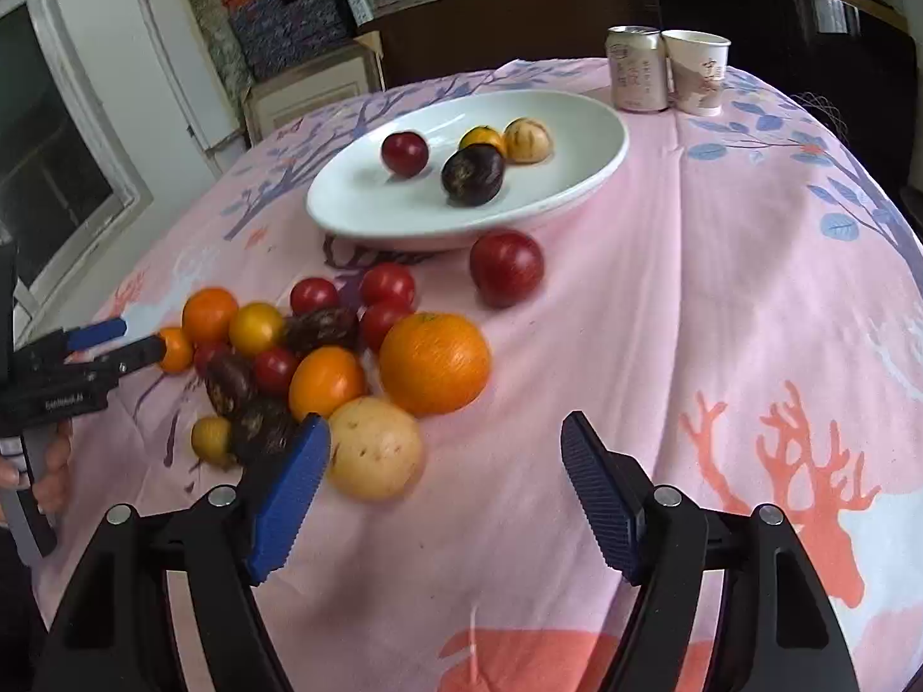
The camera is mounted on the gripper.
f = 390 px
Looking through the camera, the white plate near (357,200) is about 31.4cm away.
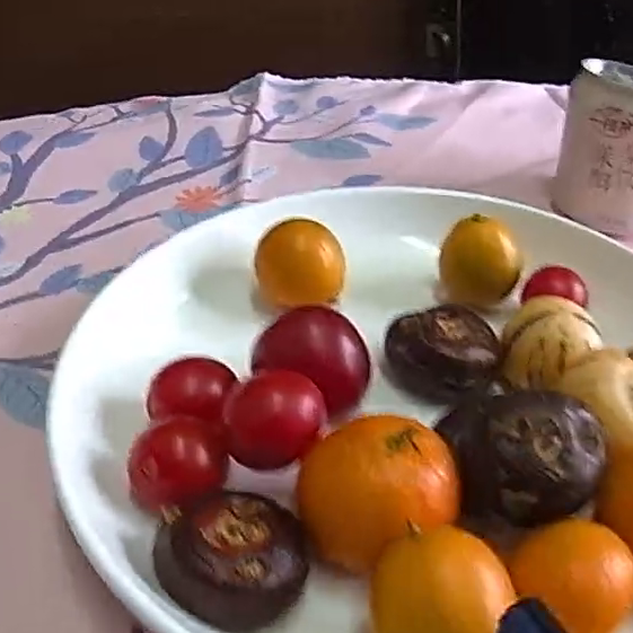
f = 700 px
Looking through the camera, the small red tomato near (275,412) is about 19.4cm away.
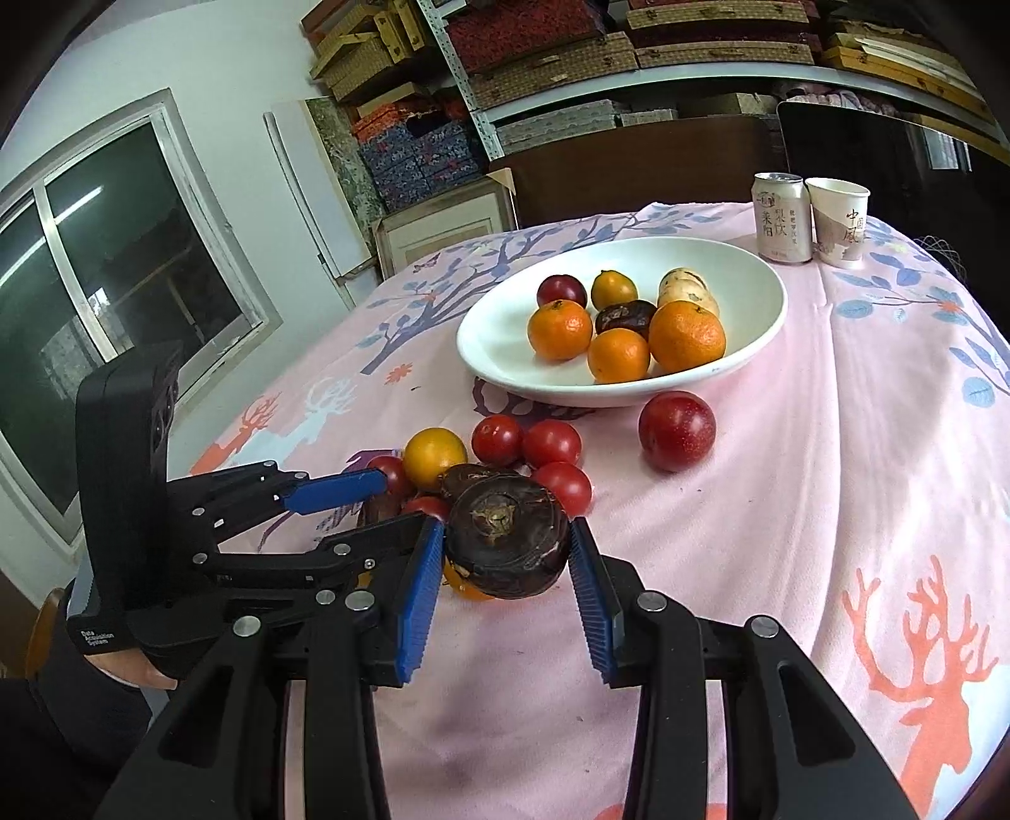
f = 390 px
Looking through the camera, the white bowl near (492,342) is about 30.9cm away.
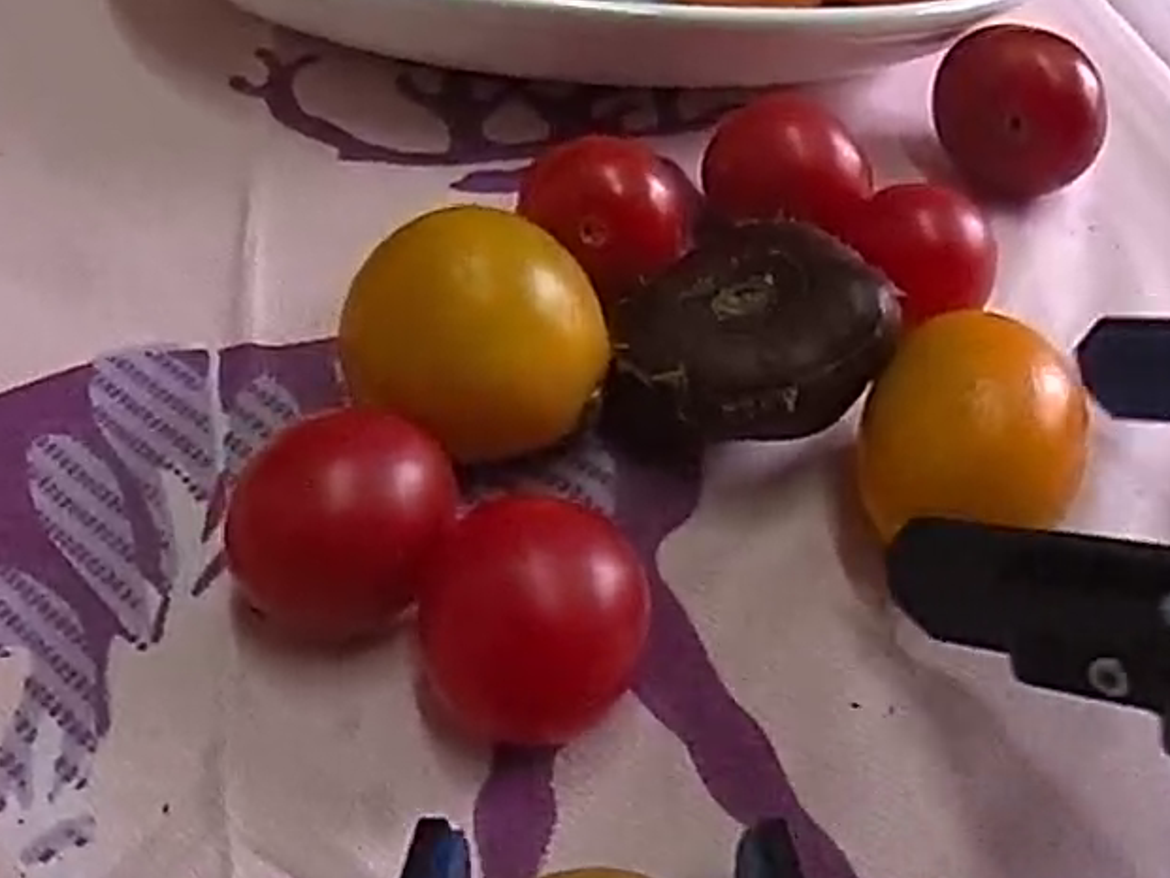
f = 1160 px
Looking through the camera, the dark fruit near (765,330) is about 16.3cm away.
